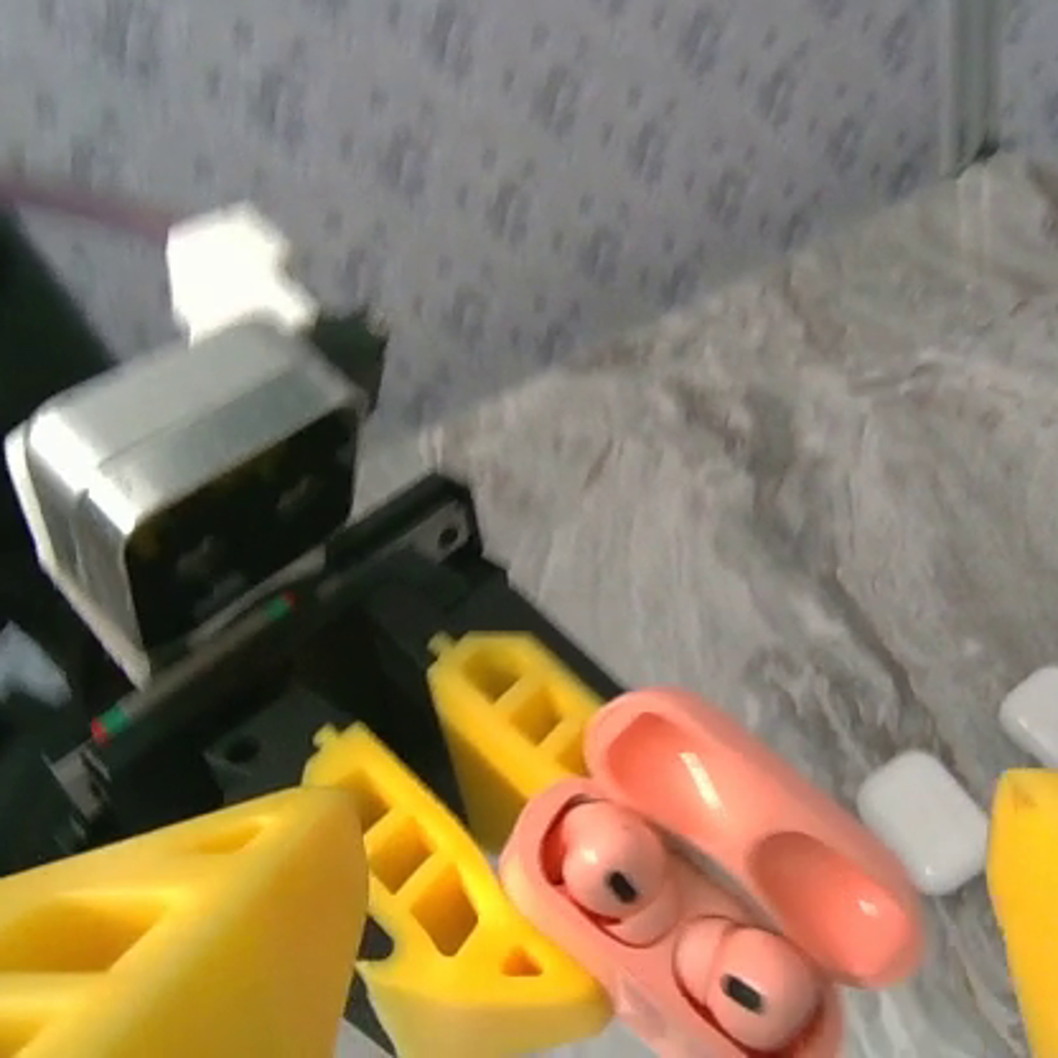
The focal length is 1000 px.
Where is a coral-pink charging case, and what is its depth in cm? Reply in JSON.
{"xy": [670, 759], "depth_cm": 15.3}
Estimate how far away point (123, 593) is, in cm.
14.2
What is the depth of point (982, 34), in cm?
80.0
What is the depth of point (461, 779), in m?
0.19
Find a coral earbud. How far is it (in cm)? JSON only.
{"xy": [748, 980], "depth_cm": 14.0}
